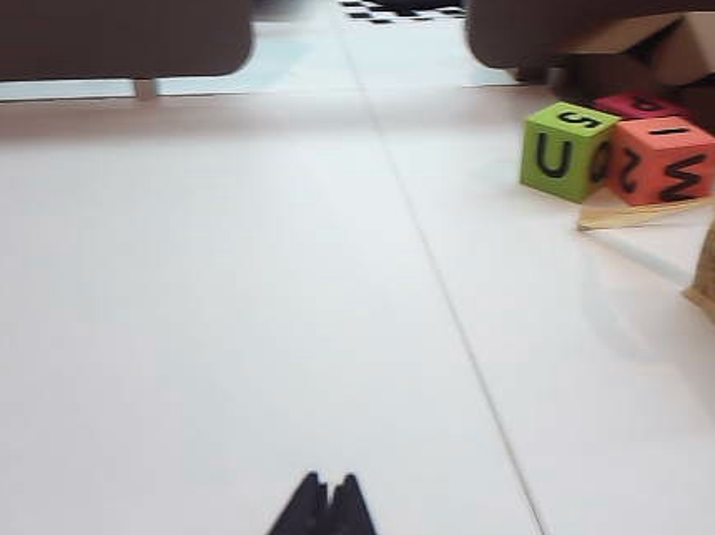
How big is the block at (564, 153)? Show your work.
Physical span ≈ 6.9 cm
Endpoints: (556, 194), (575, 104)
Span in pixels = √((575 - 556)² + (194 - 104)²) = 92 px
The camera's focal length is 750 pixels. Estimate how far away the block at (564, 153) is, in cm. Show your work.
Distance = focal length × physical span / span in pixels = 750 × 6.9 / 92 = 56.2 cm
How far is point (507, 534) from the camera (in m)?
0.29
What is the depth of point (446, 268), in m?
0.46
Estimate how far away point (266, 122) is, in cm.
66.6
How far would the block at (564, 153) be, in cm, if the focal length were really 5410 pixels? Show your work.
Distance = focal length × physical span / span in pixels = 5410 × 6.9 / 92 = 405.8 cm
